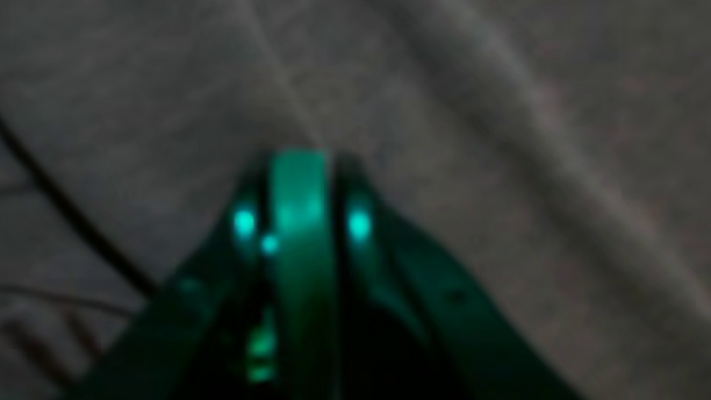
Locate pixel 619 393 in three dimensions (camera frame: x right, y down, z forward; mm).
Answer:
(53, 39, 127)

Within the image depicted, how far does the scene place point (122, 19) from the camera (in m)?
0.125

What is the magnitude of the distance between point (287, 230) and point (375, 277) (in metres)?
0.015

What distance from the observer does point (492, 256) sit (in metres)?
0.129

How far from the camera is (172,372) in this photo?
6.7 cm

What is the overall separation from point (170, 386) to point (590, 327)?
0.303 feet

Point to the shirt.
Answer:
(510, 62)

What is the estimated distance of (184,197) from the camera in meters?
0.119

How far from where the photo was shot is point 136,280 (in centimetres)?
11.4

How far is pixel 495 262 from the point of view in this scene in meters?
0.129

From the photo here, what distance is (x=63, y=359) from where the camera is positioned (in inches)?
4.34

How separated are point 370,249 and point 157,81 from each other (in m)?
0.060

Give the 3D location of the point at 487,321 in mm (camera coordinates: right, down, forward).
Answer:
(16, 15, 76)

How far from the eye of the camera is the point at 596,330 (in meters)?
0.128
